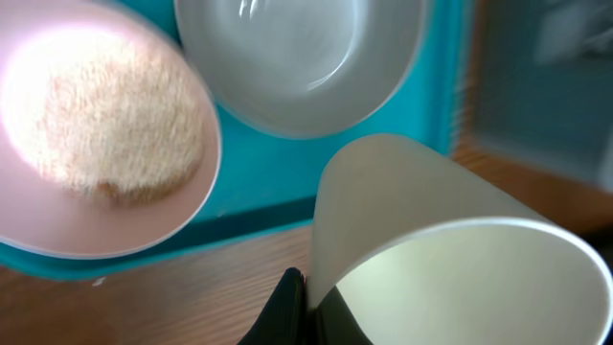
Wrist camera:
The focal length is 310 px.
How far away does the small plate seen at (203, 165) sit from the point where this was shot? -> 169 millimetres.
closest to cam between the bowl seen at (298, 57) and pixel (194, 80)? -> Pixel (194, 80).
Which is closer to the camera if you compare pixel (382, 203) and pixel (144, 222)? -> Pixel (382, 203).
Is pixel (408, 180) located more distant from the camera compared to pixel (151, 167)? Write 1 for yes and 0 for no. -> 0
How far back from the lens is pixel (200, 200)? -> 165 millimetres.
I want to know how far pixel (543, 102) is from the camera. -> 190 millimetres.
